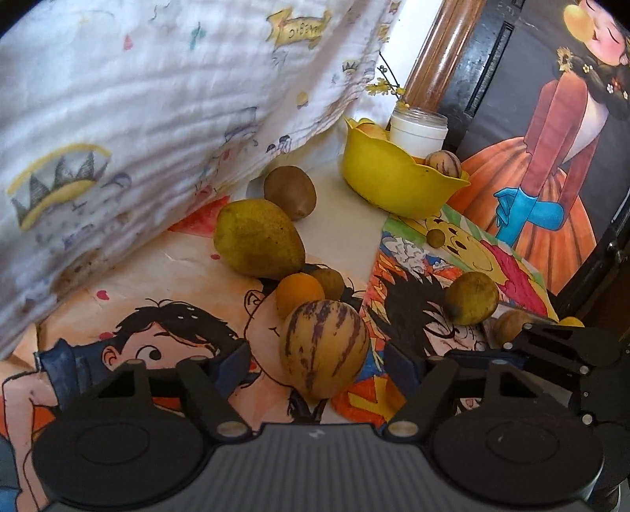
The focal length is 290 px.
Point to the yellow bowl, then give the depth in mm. (398, 185), 354 millimetres
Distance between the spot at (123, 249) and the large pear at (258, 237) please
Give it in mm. 90 millimetres
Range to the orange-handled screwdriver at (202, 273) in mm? no orange-handled screwdriver visible
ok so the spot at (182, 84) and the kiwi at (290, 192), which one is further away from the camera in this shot the kiwi at (290, 192)
